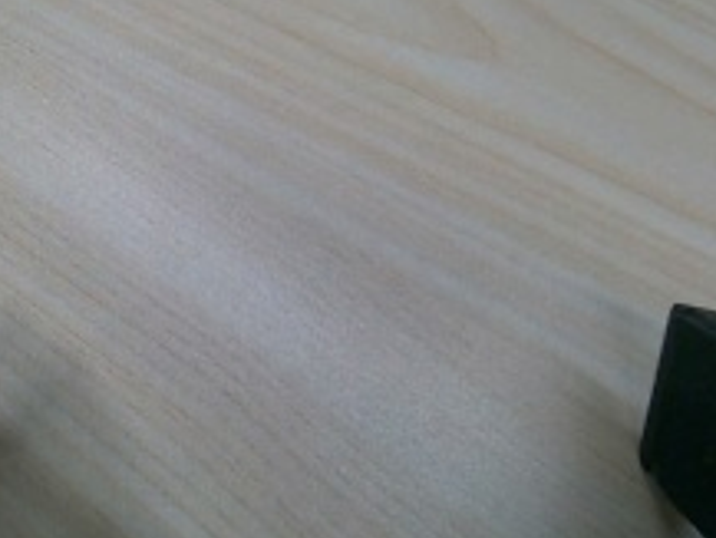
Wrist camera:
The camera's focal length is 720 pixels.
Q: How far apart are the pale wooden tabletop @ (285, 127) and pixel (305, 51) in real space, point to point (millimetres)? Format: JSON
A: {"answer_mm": 18}
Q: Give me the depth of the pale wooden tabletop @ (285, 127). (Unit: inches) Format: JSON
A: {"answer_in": 4.9}
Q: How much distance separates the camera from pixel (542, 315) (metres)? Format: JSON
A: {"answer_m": 0.116}
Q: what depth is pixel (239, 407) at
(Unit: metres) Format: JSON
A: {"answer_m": 0.102}
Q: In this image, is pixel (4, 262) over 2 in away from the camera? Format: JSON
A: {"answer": true}
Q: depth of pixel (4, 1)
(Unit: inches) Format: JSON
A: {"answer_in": 5.1}
